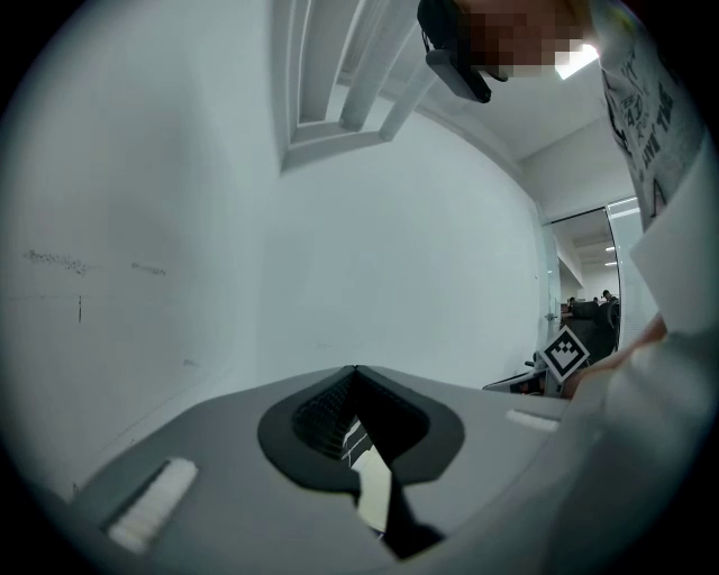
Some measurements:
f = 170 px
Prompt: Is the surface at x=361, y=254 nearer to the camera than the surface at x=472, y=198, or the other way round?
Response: the surface at x=361, y=254

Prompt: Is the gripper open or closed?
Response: The gripper's black fingers look closed, with their tips meeting.

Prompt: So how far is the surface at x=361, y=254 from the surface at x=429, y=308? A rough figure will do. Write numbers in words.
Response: four hundred twenty-nine millimetres

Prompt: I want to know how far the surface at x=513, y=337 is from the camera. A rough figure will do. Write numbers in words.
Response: one thousand sixty millimetres

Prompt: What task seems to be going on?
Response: A person seems to be handling a gripper near a white wall, but the exact task isn't clear.

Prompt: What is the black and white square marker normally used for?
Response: Visual tracking by a camera

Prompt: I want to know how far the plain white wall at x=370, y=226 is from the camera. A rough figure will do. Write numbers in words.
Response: seven hundred thirty-one millimetres

